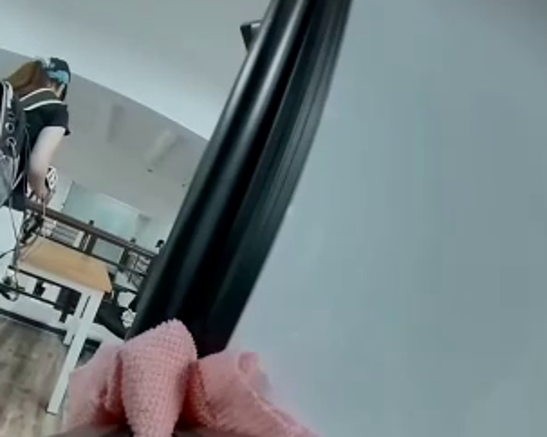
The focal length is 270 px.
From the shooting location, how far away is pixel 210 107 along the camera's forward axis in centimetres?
258.3

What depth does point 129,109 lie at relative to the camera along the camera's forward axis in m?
2.24

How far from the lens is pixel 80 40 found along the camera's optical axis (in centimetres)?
189.4

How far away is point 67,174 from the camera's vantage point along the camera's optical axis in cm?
613.9

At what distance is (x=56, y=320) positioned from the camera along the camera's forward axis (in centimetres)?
154.3

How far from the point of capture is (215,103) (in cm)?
262.5

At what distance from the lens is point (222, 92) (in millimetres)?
2688

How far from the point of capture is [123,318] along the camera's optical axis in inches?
59.32

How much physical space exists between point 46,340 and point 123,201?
660.8 cm

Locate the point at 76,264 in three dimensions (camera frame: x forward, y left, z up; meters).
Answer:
(1.128, 0.983, -0.199)

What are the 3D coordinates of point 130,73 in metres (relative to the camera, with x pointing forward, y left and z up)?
(2.144, 1.113, 1.353)

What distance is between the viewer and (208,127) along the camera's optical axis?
2537 millimetres

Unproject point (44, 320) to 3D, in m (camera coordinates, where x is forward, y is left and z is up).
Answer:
(1.456, 1.701, -0.727)

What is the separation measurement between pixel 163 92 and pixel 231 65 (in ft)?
2.74
